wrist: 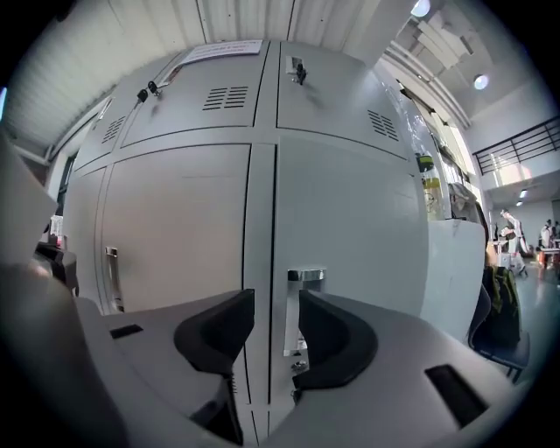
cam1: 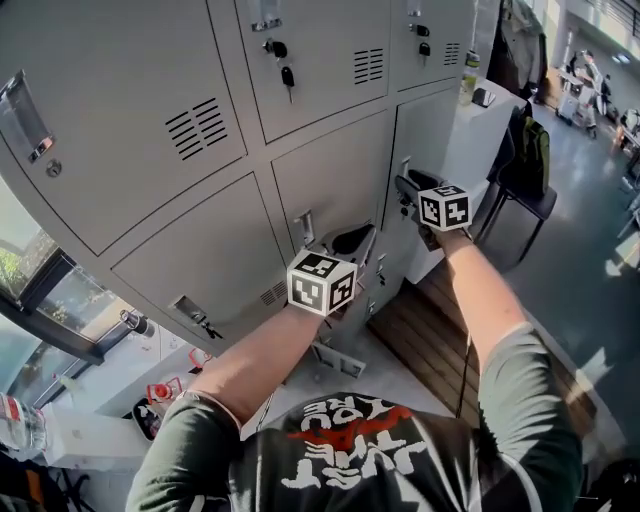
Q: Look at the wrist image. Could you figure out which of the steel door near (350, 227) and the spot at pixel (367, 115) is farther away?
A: the spot at pixel (367, 115)
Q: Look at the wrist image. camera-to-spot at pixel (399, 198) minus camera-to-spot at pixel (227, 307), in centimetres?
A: ~10.5 centimeters
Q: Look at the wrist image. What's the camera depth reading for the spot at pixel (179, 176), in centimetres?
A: ~14.2 centimeters
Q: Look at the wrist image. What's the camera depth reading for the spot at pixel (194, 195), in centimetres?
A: ~14.1 centimeters
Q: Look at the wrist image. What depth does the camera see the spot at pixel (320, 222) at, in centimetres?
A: ~15.2 centimeters
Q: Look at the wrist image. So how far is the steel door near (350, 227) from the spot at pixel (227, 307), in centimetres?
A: ~15.5 centimeters
